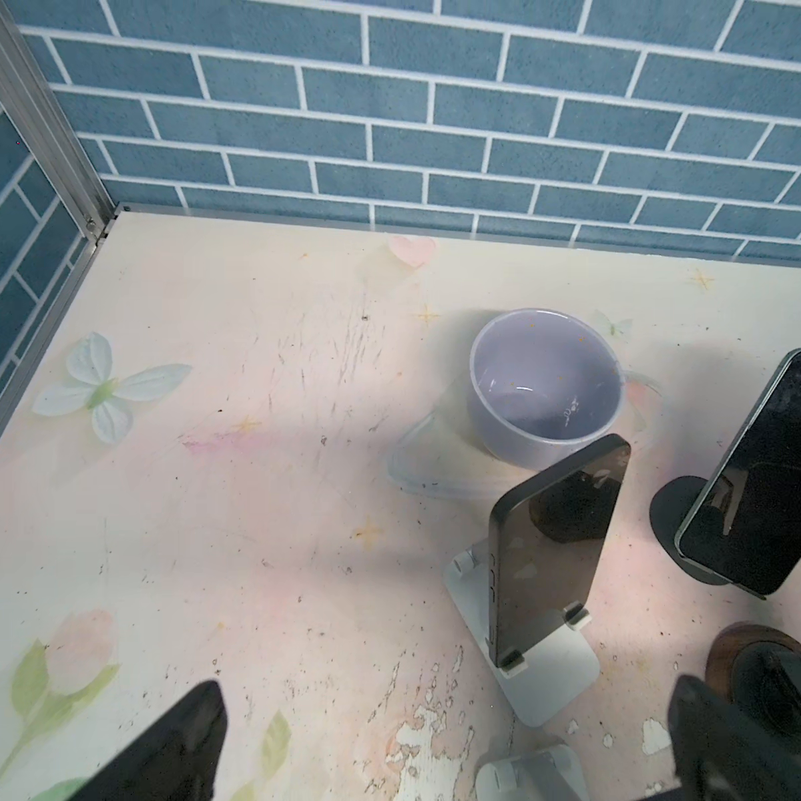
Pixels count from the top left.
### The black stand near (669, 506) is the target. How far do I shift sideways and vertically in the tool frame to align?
19.3 centimetres to the right / 12.8 centimetres down

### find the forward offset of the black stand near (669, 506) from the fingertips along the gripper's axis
approximately 24.8 centimetres

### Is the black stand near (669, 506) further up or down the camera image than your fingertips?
up

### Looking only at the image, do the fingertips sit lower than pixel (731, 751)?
no

